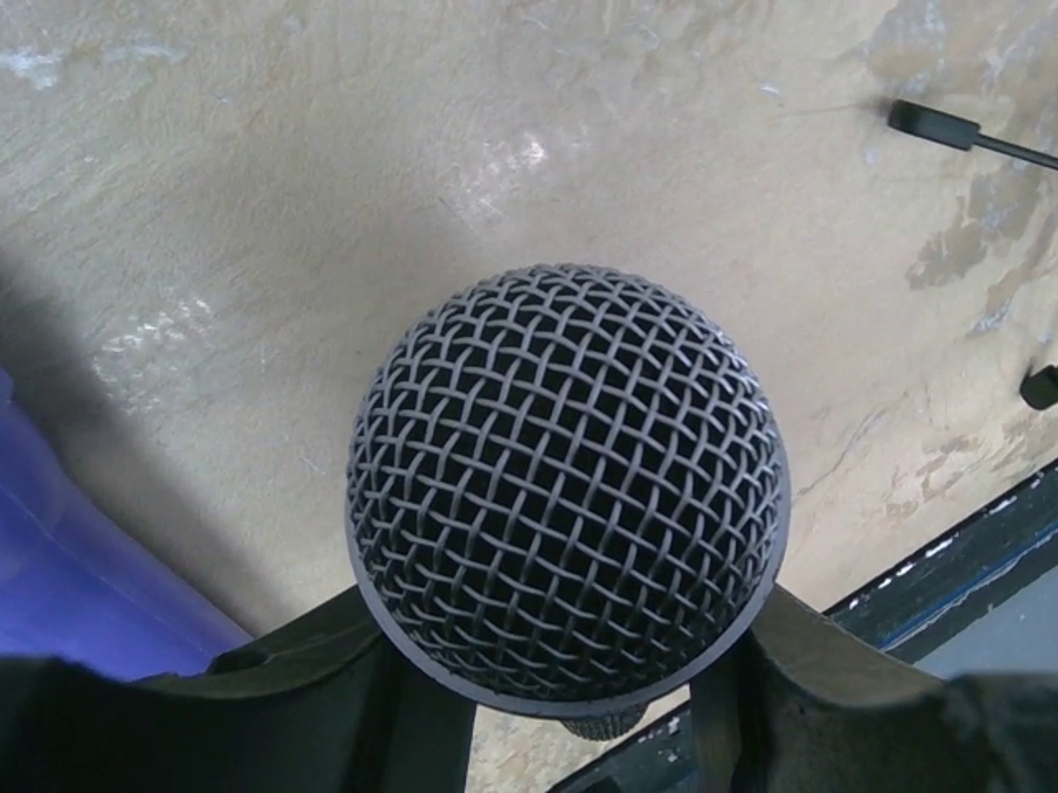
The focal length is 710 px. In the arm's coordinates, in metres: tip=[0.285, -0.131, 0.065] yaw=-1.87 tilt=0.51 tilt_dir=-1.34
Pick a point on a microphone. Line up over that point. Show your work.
Microphone: pixel (571, 496)
Going straight down, the gripper lands at: (503, 386)
Offset right in the image ≈ -0.026 m, ignoring height (the point only appears right of the landing spot because of the viewpoint)
Offset up in the image ≈ 0.060 m, ignoring height (the point only appears below the landing spot because of the viewpoint)
Image right, in the arm's axes = (cos(yaw), sin(yaw)) = (cos(-1.87), sin(-1.87)) = (-0.295, -0.956)
Image up, in the arm's axes = (-sin(yaw), cos(yaw)) = (0.956, -0.295)
Move = offset right * image right + offset up * image up = -0.026 * (-0.295, -0.956) + 0.060 * (0.956, -0.295) = (0.065, 0.007) m
New position = tip + move = (0.285, -0.131) + (0.065, 0.007) = (0.350, -0.124) m
Length of the move = sqrt(0.065^2 + 0.007^2) = 0.065 m
Already lined up (within 0.02 m)? 0.065 >= 0.02, so no
